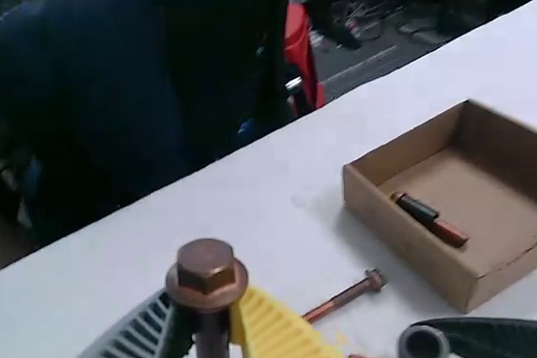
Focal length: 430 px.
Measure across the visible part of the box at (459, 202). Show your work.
True span ≈ 16.6 cm
Edge pixels: (417, 126), (506, 287)
Span in the image = sqrt((506 - 417)^2 + (287 - 126)^2) = 184 px
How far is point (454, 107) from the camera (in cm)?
42.3
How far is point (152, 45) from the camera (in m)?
0.495
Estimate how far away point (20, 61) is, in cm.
50.3
